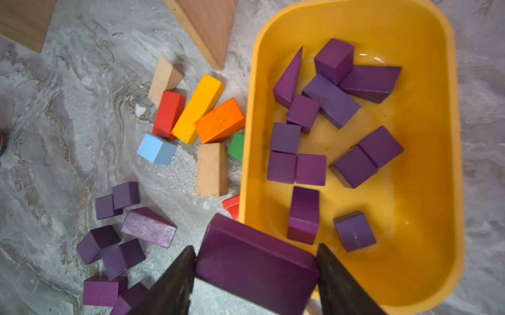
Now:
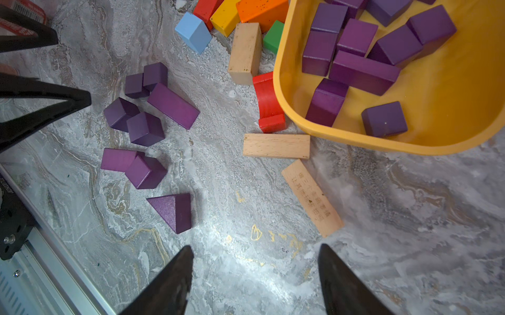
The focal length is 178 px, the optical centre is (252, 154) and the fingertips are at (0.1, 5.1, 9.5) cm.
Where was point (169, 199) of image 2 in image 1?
out of view
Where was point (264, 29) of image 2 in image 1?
[226, 141]
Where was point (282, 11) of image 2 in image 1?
[240, 125]
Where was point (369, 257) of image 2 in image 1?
out of view
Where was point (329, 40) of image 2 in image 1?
[289, 161]
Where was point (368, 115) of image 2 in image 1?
[338, 231]
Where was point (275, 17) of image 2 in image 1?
[234, 131]
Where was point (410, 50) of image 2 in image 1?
[368, 173]
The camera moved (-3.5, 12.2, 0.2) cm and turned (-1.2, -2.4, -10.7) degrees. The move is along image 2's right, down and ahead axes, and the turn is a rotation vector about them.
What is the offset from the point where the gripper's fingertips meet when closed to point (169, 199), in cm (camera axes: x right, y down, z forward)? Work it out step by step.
In image 1: out of view, so can't triangulate
Estimated depth ≈ 20.4 cm
Right of the camera ≈ -9.5 cm
Down from the camera ≈ 4.8 cm
Offset = (right, down, depth) − fingertips = (-9.5, 4.8, 20.4) − (0.1, 5.1, 9.5) = (-9.6, -0.3, 10.9) cm
Is that point where the fingertips would close? no
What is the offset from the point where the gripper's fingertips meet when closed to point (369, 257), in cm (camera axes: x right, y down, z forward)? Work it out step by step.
In image 1: out of view, so can't triangulate
Estimated depth ≈ 17.7 cm
Right of the camera ≈ 11.7 cm
Down from the camera ≈ 9.7 cm
Offset = (right, down, depth) − fingertips = (11.7, 9.7, 17.7) − (0.1, 5.1, 9.5) = (11.6, 4.6, 8.2) cm
Is that point where the fingertips would close? no
